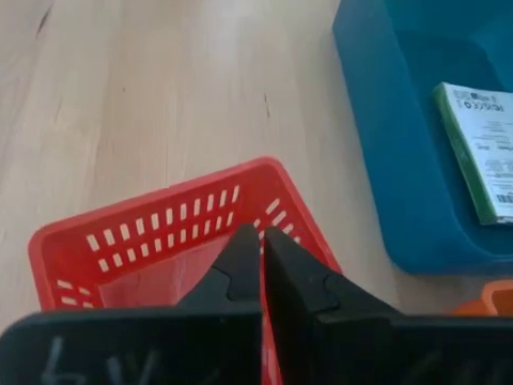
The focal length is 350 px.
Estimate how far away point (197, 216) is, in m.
0.173
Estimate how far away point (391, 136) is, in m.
0.215
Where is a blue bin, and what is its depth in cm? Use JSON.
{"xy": [490, 44], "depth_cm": 34.0}
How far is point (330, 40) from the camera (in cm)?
30.4
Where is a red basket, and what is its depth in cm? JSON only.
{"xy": [124, 256], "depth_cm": 16.7}
